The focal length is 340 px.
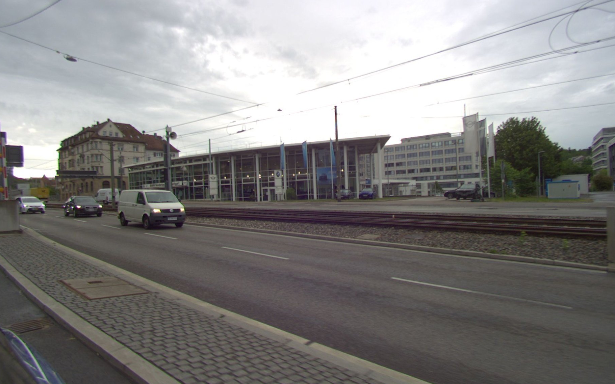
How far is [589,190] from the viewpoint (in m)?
54.4

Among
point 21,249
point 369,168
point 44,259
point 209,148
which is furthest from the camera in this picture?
point 369,168

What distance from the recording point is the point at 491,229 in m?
11.7

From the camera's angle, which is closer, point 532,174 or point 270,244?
point 270,244

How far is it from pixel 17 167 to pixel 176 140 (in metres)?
36.5

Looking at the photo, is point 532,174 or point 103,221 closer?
point 103,221

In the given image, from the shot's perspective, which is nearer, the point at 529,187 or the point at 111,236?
the point at 111,236

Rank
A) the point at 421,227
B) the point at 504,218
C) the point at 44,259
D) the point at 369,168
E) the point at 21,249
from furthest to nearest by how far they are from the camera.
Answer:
1. the point at 369,168
2. the point at 504,218
3. the point at 421,227
4. the point at 21,249
5. the point at 44,259

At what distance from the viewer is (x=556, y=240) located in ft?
32.6

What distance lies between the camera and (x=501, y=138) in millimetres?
51355

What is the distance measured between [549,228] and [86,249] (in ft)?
50.2

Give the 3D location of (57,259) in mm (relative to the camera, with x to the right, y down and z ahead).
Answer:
(-6125, 1613, 8111)

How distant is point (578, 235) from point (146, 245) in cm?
1386

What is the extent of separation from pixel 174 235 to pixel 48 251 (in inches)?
217

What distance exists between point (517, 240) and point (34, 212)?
38.3 meters

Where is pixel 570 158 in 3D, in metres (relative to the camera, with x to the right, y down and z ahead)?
(50.60, -6.39, 66.16)

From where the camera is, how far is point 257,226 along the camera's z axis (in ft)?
54.4

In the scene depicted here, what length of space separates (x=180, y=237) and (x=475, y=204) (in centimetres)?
2518

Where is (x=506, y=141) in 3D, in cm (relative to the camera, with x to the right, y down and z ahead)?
(2902, -711, 4987)

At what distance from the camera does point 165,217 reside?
58.1 feet

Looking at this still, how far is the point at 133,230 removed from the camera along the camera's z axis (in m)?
16.9

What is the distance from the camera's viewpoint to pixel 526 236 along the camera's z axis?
1060 cm

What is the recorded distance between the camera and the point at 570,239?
9.24 meters
